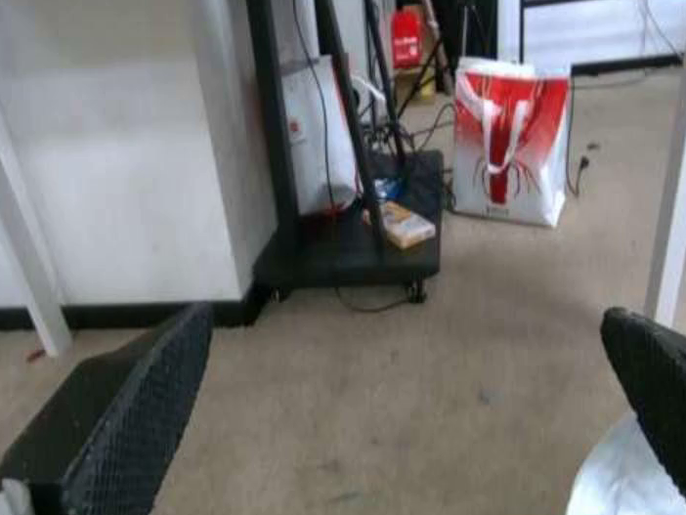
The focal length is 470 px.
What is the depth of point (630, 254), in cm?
107.2
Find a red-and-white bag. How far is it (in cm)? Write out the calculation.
Pixel: (511, 135)
Edges: (455, 139), (565, 144)
Size in the image = √((565 - 455)² + (144 - 139)²) = 110 px
Actual size ≈ 27.2 cm
Depth = focal length · actual size / size in the image = 470 · 27.2 / 110 = 116.2 cm
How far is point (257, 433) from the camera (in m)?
0.777
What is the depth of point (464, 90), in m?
1.225
